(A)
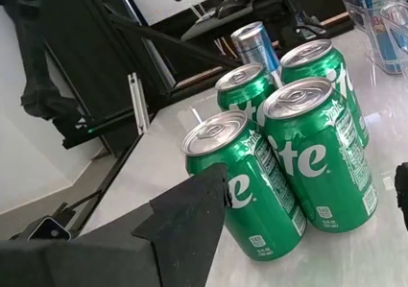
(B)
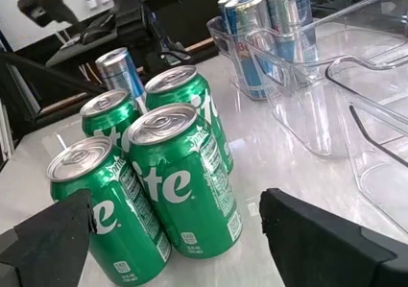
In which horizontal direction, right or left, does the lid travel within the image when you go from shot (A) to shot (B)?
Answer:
left
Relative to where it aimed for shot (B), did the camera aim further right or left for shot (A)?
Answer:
left
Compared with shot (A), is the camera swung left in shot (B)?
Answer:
no
